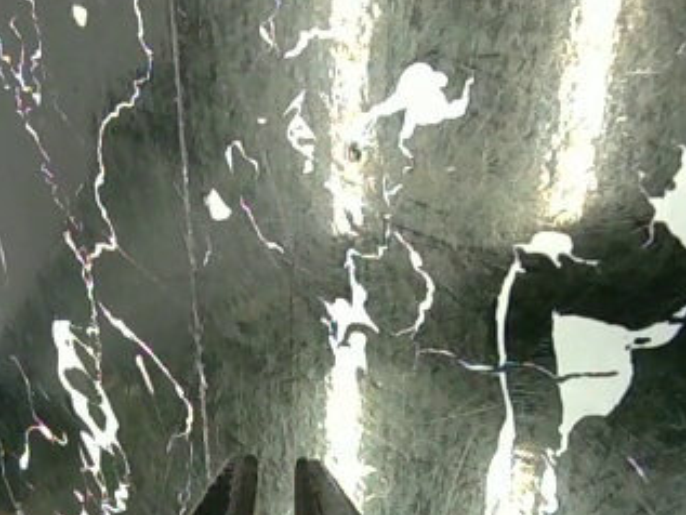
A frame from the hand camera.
Between the spot at pixel <371, 317> and the spot at pixel <128, 178>, which is further from where the shot was taken? Answer in JSON.
Answer: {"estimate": "spot at pixel <128, 178>"}
Not the pixel distance, the real one: how far is the spot at pixel <371, 317> from the spot at pixel <128, 178>? (in millimeters) Answer in JSON.
Answer: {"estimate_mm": 67}
What distance separates the spot at pixel <135, 107> from the camera? (in millimeters) Answer in JSON.
Answer: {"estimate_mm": 177}
